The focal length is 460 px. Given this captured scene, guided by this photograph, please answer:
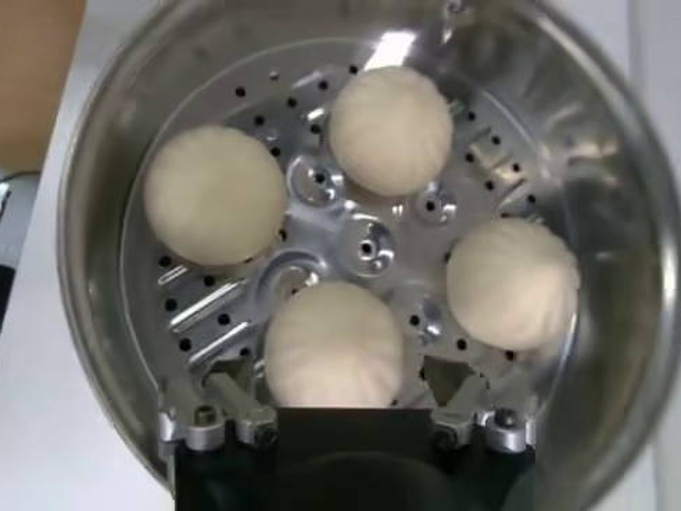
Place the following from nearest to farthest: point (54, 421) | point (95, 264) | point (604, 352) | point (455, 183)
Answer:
point (95, 264) → point (604, 352) → point (455, 183) → point (54, 421)

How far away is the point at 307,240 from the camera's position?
0.270 meters

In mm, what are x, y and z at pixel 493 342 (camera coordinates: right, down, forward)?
(85, 48, 257)

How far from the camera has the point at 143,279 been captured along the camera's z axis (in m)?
0.244

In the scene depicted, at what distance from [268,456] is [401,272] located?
0.518 ft

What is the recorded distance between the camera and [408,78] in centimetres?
25.5

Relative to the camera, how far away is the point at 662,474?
42.8 centimetres

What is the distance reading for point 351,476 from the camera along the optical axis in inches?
5.02

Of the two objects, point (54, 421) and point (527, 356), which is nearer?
point (527, 356)

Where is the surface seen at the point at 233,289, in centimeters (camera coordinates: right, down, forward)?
(-6.2, 1.9, 25.9)

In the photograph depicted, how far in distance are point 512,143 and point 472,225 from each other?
0.204 ft

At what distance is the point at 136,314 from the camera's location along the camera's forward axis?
23.5cm

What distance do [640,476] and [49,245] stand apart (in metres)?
0.572

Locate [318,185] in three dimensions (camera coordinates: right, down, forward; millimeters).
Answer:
(-14, -43, 277)

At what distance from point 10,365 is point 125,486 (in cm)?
13.7

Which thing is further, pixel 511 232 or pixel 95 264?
pixel 511 232

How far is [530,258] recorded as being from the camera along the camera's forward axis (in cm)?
24.8

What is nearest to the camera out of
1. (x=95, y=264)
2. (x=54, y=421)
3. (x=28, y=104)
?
(x=95, y=264)

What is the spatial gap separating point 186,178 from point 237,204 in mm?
29

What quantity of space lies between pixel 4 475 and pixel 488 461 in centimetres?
38.3

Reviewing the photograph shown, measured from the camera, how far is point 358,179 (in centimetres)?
26.7

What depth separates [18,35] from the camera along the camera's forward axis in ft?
3.515

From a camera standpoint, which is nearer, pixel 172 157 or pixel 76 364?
pixel 172 157
